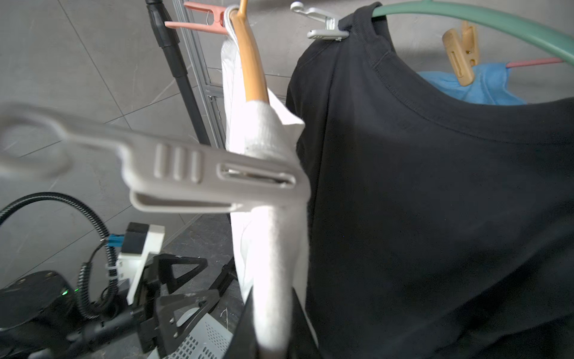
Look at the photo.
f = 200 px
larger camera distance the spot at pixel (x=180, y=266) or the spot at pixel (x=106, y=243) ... The spot at pixel (x=180, y=266).
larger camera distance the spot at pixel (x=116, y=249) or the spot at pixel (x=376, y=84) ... The spot at pixel (x=116, y=249).
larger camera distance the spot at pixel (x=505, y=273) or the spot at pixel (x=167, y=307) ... The spot at pixel (x=167, y=307).
